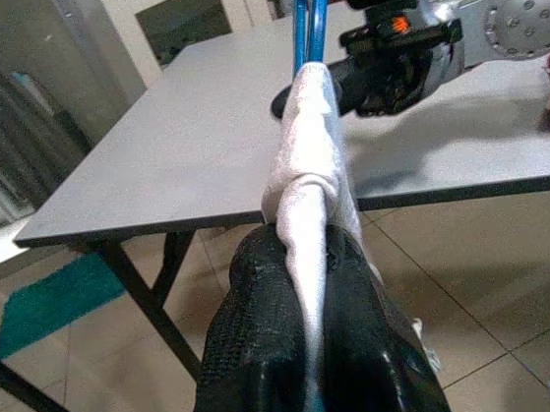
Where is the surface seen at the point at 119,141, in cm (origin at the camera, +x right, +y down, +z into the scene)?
(-25.5, -10.6, 64.9)

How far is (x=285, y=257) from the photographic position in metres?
0.071

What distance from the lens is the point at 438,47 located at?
28.3cm

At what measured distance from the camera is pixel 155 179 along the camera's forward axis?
19.84 inches

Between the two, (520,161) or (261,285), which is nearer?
(261,285)

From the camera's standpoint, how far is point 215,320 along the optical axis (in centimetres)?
6.4

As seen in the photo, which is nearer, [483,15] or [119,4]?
[483,15]

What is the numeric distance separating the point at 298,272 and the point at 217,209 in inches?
13.83

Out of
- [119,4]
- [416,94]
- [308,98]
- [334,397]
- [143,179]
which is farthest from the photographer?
[119,4]

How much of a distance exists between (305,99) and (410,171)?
0.956 ft

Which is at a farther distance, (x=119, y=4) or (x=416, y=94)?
(x=119, y=4)

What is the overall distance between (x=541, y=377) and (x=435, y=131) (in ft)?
2.436

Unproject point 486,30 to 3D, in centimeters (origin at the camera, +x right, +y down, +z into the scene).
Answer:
(16.2, -13.5, 31.4)

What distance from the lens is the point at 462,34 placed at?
0.290 meters

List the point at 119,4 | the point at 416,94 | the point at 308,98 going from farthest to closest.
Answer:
the point at 119,4, the point at 416,94, the point at 308,98

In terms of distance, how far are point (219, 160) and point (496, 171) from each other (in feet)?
0.974

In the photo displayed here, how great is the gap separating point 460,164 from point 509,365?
0.733m

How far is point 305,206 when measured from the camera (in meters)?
0.074

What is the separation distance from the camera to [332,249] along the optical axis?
7.2cm

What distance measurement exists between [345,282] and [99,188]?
1.729ft

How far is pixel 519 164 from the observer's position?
33.5 centimetres

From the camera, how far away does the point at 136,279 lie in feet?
2.121

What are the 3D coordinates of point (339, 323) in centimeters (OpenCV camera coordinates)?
(1.0, 1.7, 6.0)
